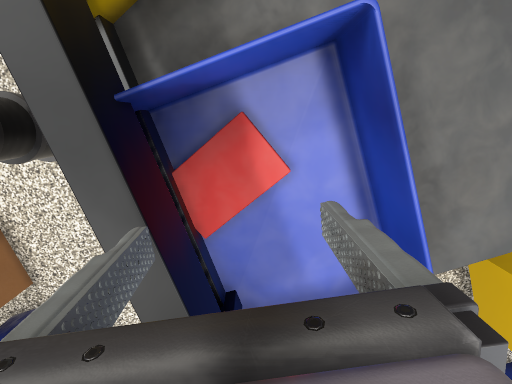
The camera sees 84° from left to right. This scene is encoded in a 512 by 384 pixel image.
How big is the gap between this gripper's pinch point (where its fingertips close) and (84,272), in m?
0.086

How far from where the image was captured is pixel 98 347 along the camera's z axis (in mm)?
65

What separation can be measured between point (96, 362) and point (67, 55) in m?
0.190

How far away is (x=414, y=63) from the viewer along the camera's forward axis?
33.0 cm

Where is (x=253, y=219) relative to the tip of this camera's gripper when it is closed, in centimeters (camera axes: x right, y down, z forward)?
(0.9, 1.0, 18.3)

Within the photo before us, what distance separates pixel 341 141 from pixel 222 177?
148 mm

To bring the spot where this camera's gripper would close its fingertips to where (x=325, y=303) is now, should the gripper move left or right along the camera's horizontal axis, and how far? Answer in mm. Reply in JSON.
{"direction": "right", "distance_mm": 30}

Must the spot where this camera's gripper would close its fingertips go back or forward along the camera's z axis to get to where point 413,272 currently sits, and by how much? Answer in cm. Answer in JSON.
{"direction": "back", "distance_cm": 8.9}

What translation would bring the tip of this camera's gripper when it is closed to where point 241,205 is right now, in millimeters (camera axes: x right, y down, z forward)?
(-5, -9, 165)

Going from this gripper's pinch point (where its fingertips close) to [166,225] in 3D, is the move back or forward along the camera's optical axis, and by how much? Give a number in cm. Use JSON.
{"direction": "forward", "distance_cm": 5.7}

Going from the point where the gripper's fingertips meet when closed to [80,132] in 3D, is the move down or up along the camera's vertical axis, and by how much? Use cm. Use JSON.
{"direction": "up", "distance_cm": 6.5}

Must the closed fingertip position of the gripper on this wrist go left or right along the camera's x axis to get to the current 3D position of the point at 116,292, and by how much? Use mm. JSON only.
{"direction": "left", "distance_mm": 53}

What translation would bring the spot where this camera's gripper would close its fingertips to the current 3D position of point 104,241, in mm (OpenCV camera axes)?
(-100, 11, 27)

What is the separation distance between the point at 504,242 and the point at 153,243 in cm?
45.6

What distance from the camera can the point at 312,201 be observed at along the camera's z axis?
35.7 cm

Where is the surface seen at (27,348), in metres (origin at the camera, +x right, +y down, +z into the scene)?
(-0.055, 0.038, 0.068)

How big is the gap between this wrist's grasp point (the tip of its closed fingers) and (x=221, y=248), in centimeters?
20.6

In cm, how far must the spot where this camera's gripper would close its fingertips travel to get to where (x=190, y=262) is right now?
10.4

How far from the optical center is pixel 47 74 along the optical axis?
18.1cm

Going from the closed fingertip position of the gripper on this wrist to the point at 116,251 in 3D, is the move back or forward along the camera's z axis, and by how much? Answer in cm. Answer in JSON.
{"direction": "back", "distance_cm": 3.8}
